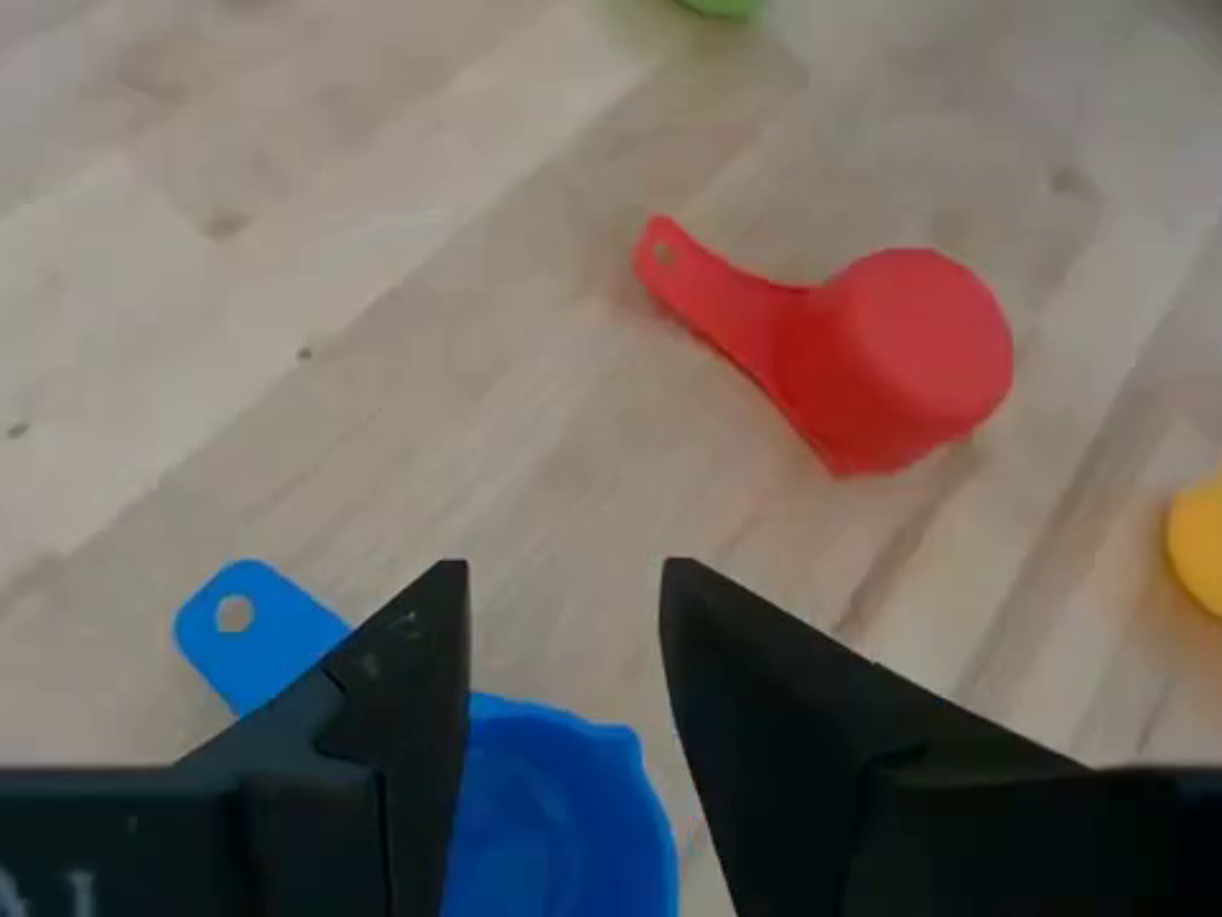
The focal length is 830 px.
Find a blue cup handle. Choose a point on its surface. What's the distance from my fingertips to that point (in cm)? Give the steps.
Where the fingertips would meet: at (567, 611), depth ≈ 11.0 cm
Blue cup handle: at (248, 661), depth ≈ 19.8 cm
Ahead = object depth − fingertip depth = 19.8 − 11.0 = 8.8 cm
Right of the fingertips ≈ -6.8 cm
Down from the fingertips ≈ 2.7 cm
Total distance = √(ahead² + right² + down²) = √(8.8² + (-6.8)² + 2.7²) = 11.4 cm
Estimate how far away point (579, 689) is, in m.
0.253
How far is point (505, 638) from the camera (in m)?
0.252
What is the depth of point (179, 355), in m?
0.250
